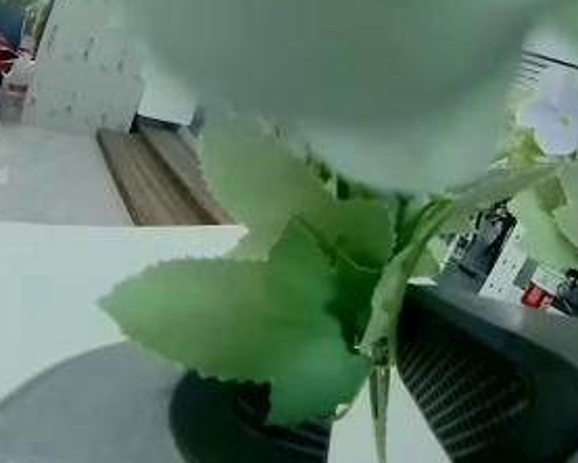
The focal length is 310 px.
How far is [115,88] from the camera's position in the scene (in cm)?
237.2

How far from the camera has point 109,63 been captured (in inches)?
87.24

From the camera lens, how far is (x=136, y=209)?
1778 millimetres

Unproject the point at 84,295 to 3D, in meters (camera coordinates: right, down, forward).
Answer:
(-0.218, 0.076, 0.334)

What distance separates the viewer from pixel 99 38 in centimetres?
204.3

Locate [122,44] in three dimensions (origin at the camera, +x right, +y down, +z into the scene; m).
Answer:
(-1.424, -1.387, 2.178)

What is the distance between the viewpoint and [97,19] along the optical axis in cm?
194.0

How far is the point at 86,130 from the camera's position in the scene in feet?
7.978

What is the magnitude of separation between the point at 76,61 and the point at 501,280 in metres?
2.900

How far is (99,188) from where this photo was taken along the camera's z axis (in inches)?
75.78

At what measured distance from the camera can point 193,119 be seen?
2.953 meters

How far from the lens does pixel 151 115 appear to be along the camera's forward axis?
268.5 cm

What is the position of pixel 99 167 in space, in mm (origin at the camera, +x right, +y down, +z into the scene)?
(-1349, -377, 2124)
